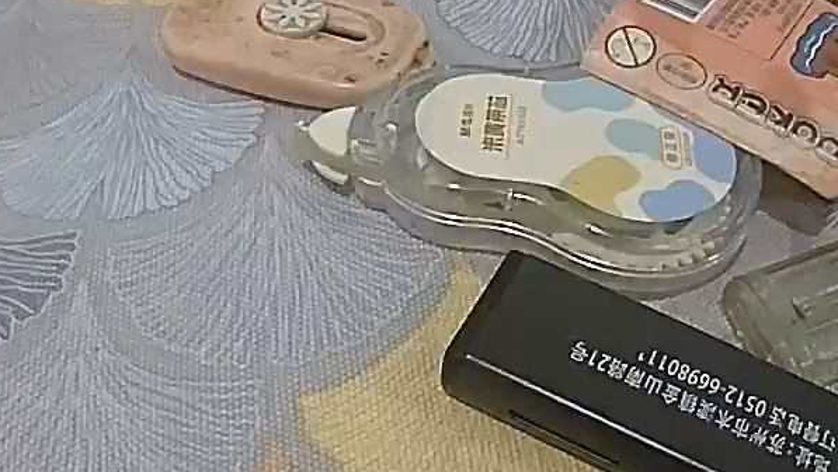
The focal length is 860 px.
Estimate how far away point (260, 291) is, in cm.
14.1
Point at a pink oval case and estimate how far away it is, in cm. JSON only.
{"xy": [294, 30], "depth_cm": 16.8}
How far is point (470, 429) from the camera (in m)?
0.13
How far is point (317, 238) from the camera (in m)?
0.15
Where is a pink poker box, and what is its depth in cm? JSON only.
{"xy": [748, 72], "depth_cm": 14.6}
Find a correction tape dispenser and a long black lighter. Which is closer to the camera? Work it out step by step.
Correction tape dispenser: at (552, 177), depth ≈ 13.7 cm
Long black lighter: at (708, 422), depth ≈ 11.4 cm
Comparison: 11.4 < 13.7
Closer to the camera: long black lighter
